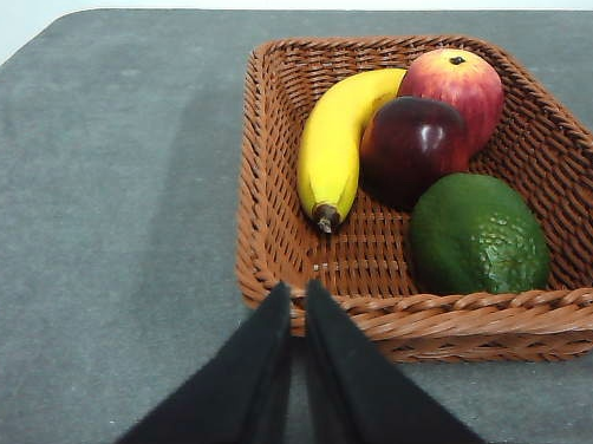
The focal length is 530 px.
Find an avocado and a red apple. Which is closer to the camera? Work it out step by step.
Avocado: pixel (477, 234), depth ≈ 23.3 cm
Red apple: pixel (455, 87), depth ≈ 33.6 cm
Comparison: 23.3 < 33.6
Closer to the camera: avocado
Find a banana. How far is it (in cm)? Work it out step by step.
Position in the image: (333, 143)
Edge pixels: (305, 126), (360, 148)
Apparent size = √((360 - 305)² + (148 - 126)²) = 59 px
Physical size ≈ 3.8 cm
Depth = focal length · physical size / apparent size = 530 · 3.8 / 59 = 34.1 cm
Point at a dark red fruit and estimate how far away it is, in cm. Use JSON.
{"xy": [412, 148], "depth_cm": 30.1}
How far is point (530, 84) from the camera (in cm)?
35.8
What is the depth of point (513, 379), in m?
0.240
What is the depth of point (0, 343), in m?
0.255
